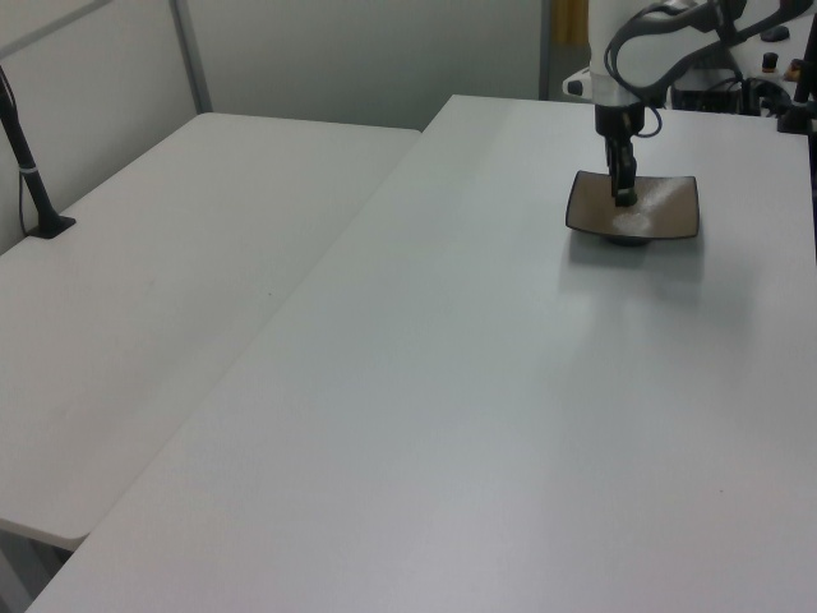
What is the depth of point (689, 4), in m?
1.06
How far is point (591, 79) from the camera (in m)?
1.19
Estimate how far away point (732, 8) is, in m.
0.94
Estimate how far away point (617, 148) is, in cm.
122.5
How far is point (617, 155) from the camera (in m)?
1.23
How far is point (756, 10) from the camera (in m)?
0.93
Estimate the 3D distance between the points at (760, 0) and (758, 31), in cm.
3.6
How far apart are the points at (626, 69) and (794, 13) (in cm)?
20.6
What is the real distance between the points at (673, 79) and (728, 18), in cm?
10.2
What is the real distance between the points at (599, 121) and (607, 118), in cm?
1.9
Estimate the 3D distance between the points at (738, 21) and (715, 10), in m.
0.03
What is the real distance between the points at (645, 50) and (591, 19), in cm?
15.0
